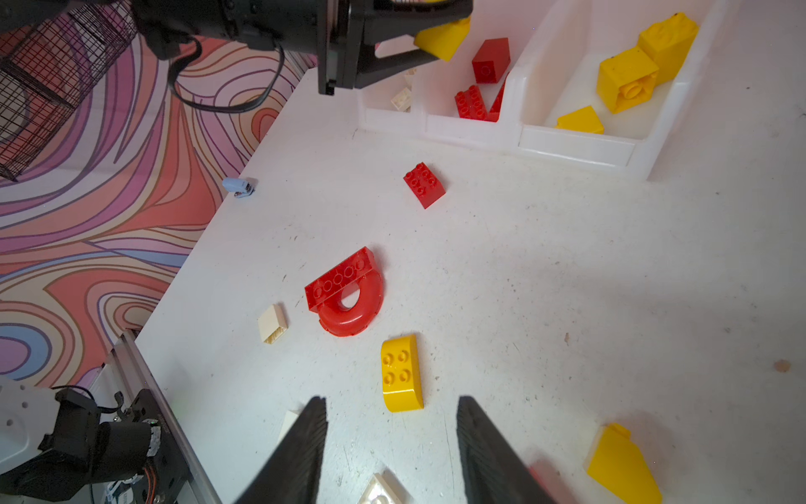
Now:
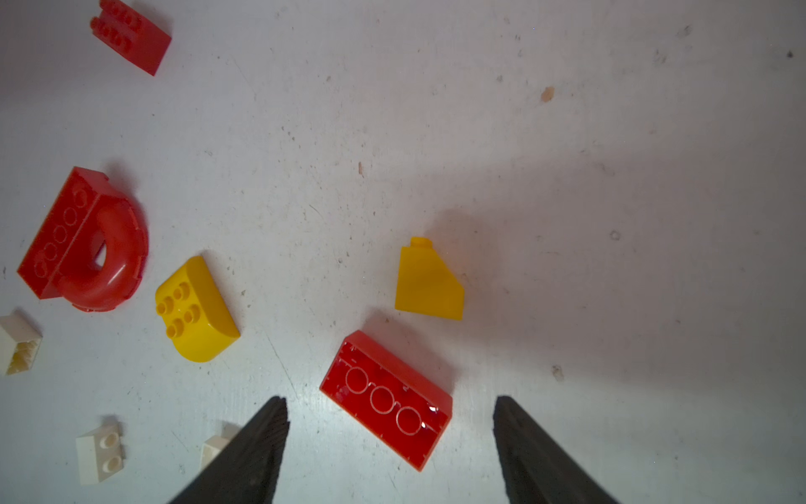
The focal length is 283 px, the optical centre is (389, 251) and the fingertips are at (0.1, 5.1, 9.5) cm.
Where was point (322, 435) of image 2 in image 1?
out of view
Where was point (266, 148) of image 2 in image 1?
[490, 287]
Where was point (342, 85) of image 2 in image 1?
[567, 272]
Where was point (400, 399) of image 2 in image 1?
out of view
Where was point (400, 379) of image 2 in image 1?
out of view
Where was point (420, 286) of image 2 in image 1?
[616, 469]
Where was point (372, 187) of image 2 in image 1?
[573, 357]
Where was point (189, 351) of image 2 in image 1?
[390, 400]
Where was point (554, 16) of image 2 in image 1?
[800, 305]
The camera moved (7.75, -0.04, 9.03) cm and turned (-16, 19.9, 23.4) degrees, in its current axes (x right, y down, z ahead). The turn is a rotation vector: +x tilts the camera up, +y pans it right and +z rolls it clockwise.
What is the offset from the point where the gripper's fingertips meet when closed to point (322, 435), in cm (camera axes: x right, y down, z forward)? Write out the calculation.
Same point in image 1: out of view, so can't triangulate
Estimated depth ~ 17.9 cm
Right of the camera ~ -4.2 cm
Down from the camera ~ 10.9 cm
From the fingertips = (right, down, depth) - fingertips = (-4.2, 10.9, 17.9) - (0.1, 5.1, 9.5) = (-4.3, 5.8, 8.4) cm
Between the fingers? no
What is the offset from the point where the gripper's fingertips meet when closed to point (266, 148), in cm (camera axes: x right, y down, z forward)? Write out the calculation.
Same point in image 1: (490, 287)
Lens distortion: small
With the camera's turn undone = (490, 287) rotated by (16, -19.9, -23.4) degrees = (380, 187)
Shift in x = 380 - 266 = 114 px
Pixels from centre = 380 - 389 = -9 px
Depth = (focal length * move right - pixels from centre * move ahead) / shift = (283 * 7.75 - (-9) * 9.03) / 114 = (2193.25 - (-81.27)) / 114 = 2274.52 / 114 = 20.0 cm
Right of the camera ~ -8.6 cm
Down from the camera ~ -6.8 cm
From the fingertips = (right, down, depth) - fingertips = (-8.6, -6.8, 20.0) - (0.1, 5.1, 9.5) = (-8.7, -11.9, 10.5) cm
Between the fingers? no
